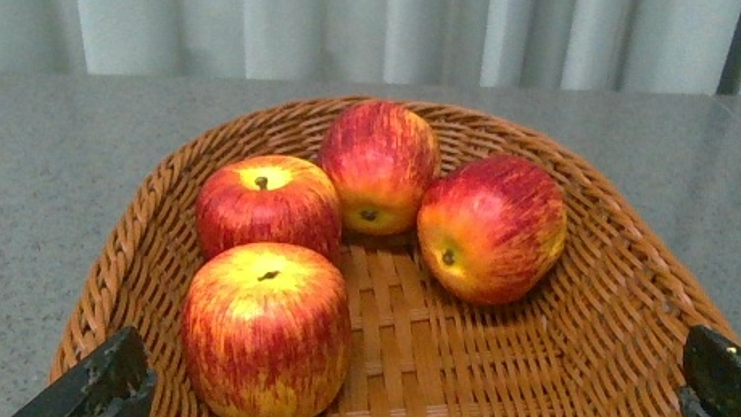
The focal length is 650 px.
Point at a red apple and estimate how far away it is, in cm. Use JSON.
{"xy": [380, 150], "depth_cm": 34.2}
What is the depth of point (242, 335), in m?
0.229
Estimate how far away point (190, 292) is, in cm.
25.0
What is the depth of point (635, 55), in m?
0.668
